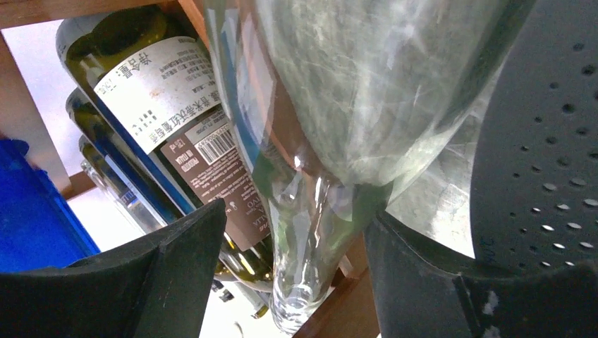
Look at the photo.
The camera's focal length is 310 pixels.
Q1. Should the jaws be shifted right to match up with the bottle at (137,66)? Yes or no?
A1. No

Q2. How much further along its pointing direction must the tool tip go to reach the level of the bottle at (137,66)? [centimetres] Tell me briefly.
A2. Close to 6.7 centimetres.

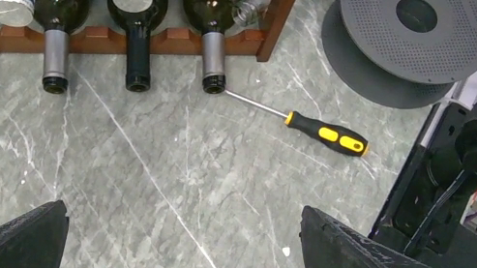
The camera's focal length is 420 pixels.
Q3. Should the jaws be shifted right to match up with the screwdriver? Yes or no?
A3. Yes

Q4. How much further along its pointing direction must the tool tip go to reach the level of the screwdriver? [centimetres] Tell me briefly.
A4. Close to 25.5 centimetres.

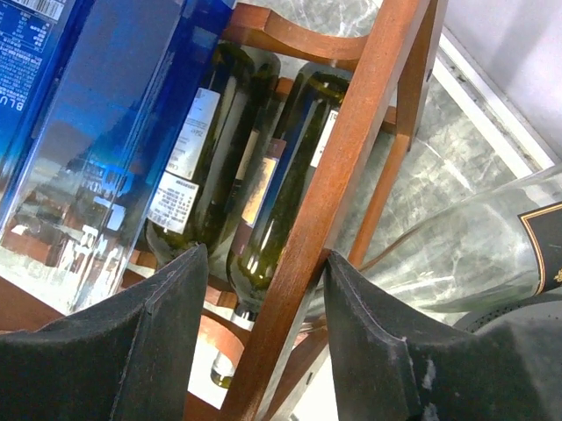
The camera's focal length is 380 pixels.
Q5. Should the jaws be shifted right to match up with the dark green labelled bottle at (187,214)? Yes or no?
A5. No

Q6. How much further along its pointing direction must the tool tip go to reach the level of the blue bottle at (122,104)? [centimetres] Tell me briefly.
A6. Close to 10.4 centimetres.

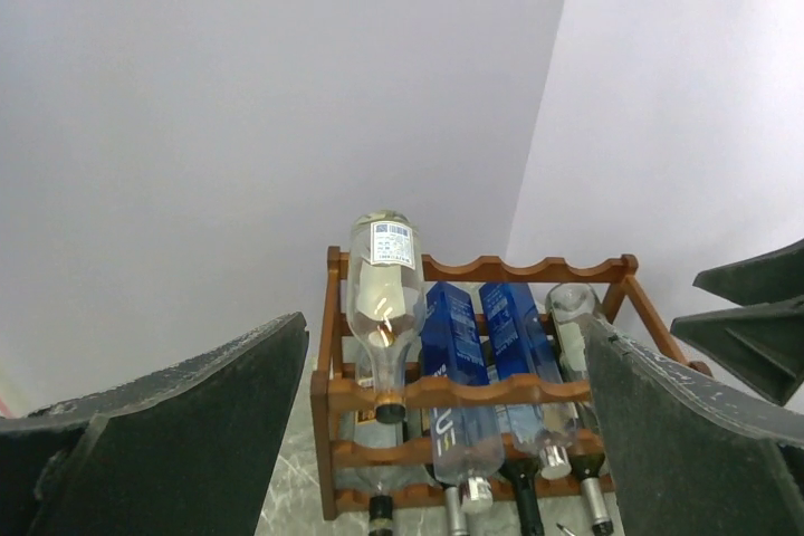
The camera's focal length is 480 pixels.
Q7. Should the jaws be shifted right to match up with the bottle at (384,268)? Yes or no?
A7. No

Q8. How much further along its pointing direction must the tool tip go to reach the level of the bottle at (384,268)? [centimetres] Tell me briefly.
A8. Close to 25.7 centimetres.

